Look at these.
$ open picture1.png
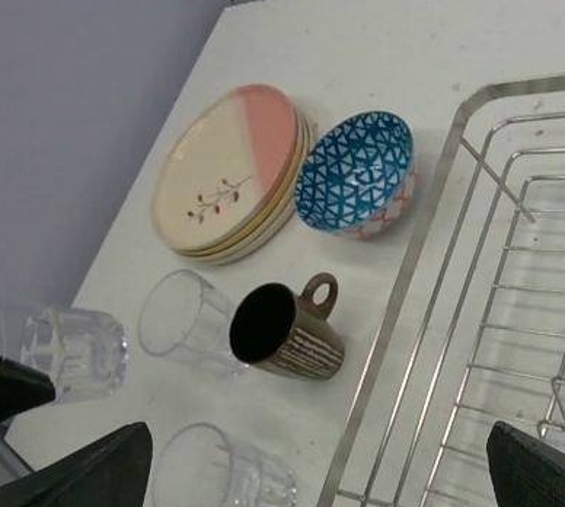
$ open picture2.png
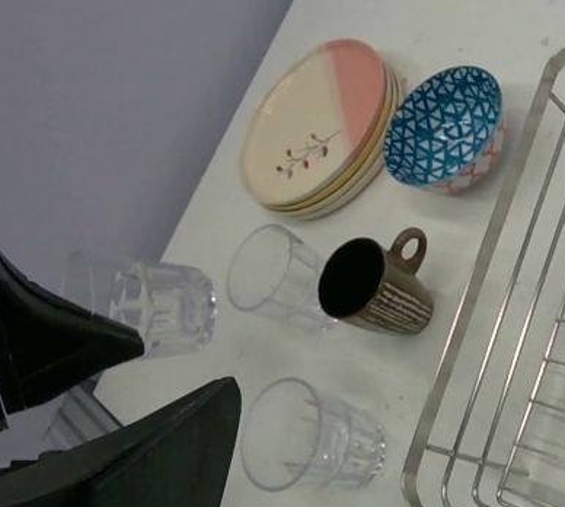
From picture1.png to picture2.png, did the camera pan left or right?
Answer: Left.
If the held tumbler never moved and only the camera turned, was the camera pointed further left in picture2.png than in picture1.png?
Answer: Yes.
